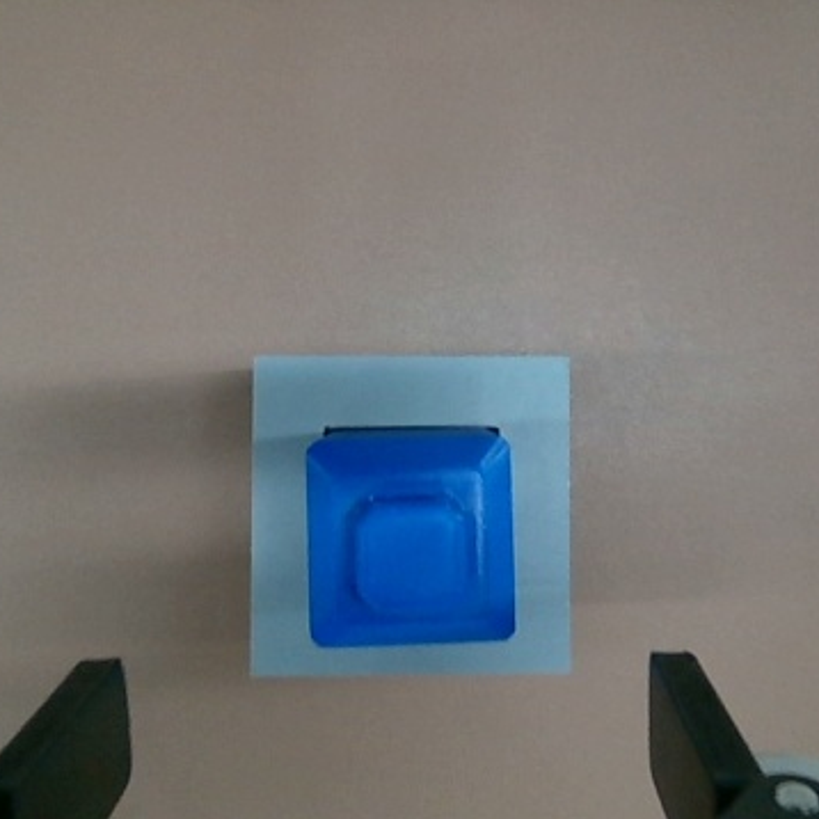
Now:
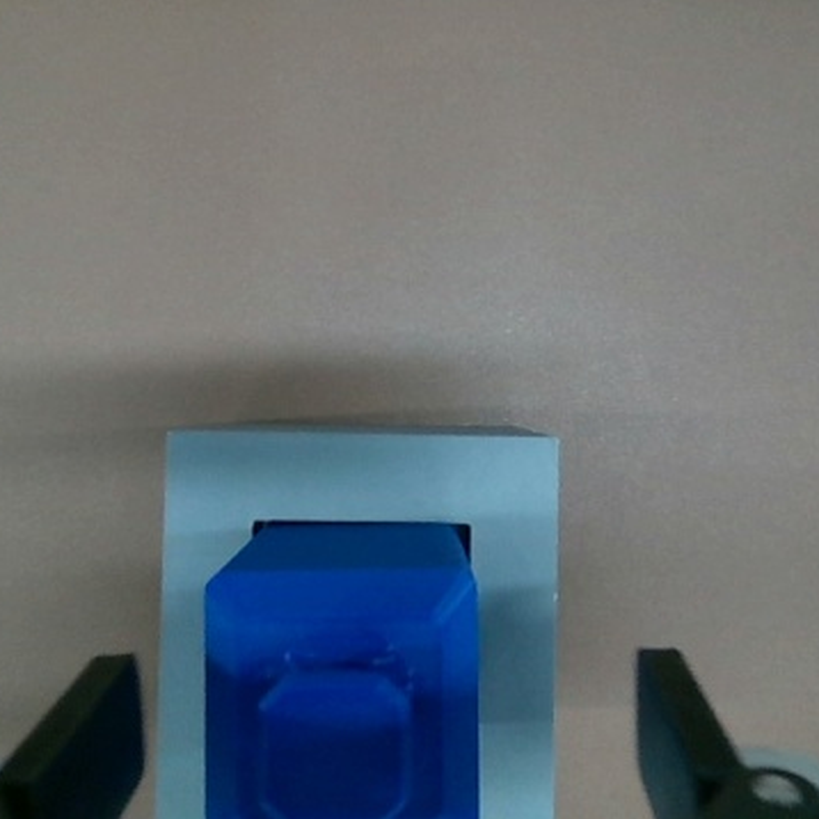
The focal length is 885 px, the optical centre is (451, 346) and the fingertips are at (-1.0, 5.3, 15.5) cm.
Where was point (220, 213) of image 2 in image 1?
[274, 188]
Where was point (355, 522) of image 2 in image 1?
[407, 427]
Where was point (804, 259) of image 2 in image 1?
[776, 219]
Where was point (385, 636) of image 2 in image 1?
[443, 481]
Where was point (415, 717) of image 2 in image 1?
[467, 535]
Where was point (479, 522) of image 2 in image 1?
[506, 426]
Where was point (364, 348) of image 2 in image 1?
[402, 300]
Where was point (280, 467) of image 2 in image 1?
[346, 384]
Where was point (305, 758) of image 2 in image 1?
[388, 566]
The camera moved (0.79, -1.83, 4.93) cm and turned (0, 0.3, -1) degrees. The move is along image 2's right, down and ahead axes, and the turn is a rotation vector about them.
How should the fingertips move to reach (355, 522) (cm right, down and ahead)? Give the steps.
In image 1: (407, 427)
Lens distortion: small
Without the rotation = (407, 427) rotated by (0, -0.3, 1) degrees = (401, 426)
Parallax in y = 426 - 522 = -96 px
Pixels from centre = 426 - 346 = 80 px
Depth = (focal length * move down - pixels from centre * move ahead) / parallax = (885 * (-1.83) - 80 * 4.93) / (-96) = (-1619.55 - 394.4) / (-96) = -2013.95 / (-96) = 21.0 cm
Right of the camera = (x - centre x) * depth / focal length = (355 - 451) * 21.0 / 885 = -2.3 cm
Down from the camera = (y - centre y) * depth / focal length = (522 - 346) * 21.0 / 885 = 4.2 cm
From the fingertips = (right, down, depth) - fingertips = (-2.3, 4.2, 21.0) - (-1.0, 5.3, 15.5) = (-1.3, -1.1, 5.5) cm
If I closed now, would that point be between the fingertips? no
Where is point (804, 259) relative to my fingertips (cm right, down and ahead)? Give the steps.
In image 1: (776, 219)
Lens distortion: small
Without the rotation = (776, 219) rotated by (0, -0.3, 1) degrees = (773, 225)
Parallax in y = 225 - 259 = -34 px
Pixels from centre = 225 - 346 = -121 px
Depth = (focal length * move down - pixels from centre * move ahead) / parallax = (885 * (-1.83) - (-121) * 4.93) / (-34) = (-1619.55 - (-596.53)) / (-34) = -1023.02 / (-34) = 30.1 cm
Right of the camera = (x - centre x) * depth / focal length = (804 - 451) * 30.1 / 885 = 12.0 cm
Down from the camera = (y - centre y) * depth / focal length = (259 - 346) * 30.1 / 885 = -3.0 cm
From the fingertips = (right, down, depth) - fingertips = (12.0, -3.0, 30.1) - (-1.0, 5.3, 15.5) = (13.0, -8.3, 14.6) cm
If I closed now, would that point be between the fingertips? no
